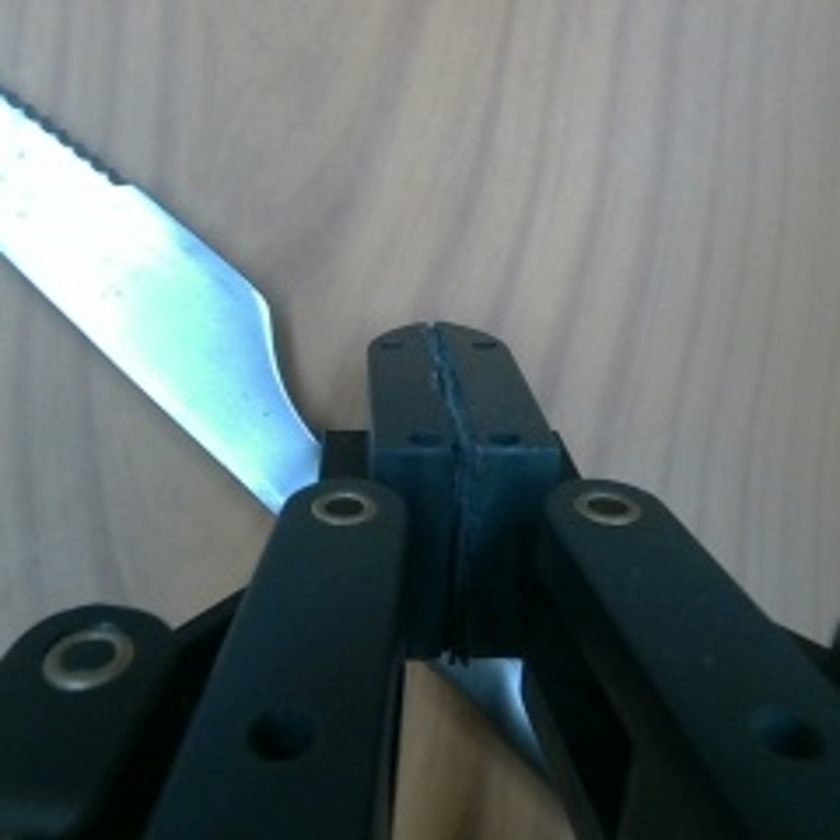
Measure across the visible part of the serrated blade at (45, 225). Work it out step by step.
True size ~ 1.9 cm
Edge pixels: (12, 262), (98, 170)
Apparent size = sqrt((98 - 12)**2 + (262 - 170)**2) = 126 px
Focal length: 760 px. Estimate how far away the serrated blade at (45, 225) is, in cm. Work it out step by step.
Depth = focal length * true size / apparent size = 760 * 1.9 / 126 = 11.5 cm
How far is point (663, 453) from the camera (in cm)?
11.3
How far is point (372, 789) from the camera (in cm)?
4.6
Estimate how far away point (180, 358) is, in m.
0.11
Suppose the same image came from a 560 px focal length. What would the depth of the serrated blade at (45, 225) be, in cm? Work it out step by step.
Depth = focal length * true size / apparent size = 560 * 1.9 / 126 = 8.4 cm
